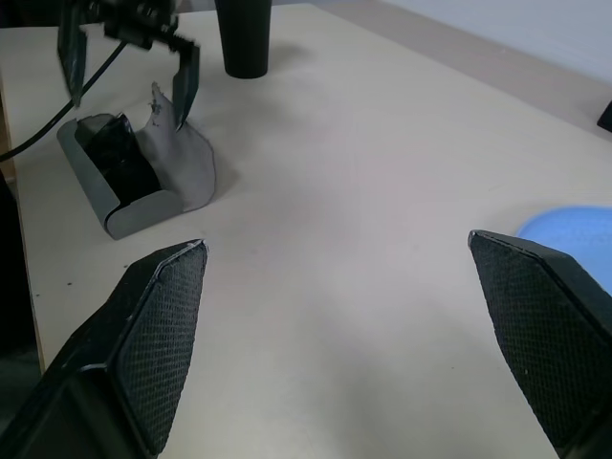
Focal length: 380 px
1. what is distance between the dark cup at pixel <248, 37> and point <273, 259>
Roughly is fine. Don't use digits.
thirty-four centimetres
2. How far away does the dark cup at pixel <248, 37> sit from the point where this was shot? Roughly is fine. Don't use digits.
forty-eight centimetres
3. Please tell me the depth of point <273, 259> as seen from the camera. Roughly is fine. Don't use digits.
twenty-nine centimetres
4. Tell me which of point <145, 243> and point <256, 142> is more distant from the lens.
point <256, 142>
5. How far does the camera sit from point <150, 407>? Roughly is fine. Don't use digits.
six centimetres
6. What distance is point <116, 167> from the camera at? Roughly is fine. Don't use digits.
thirty-two centimetres
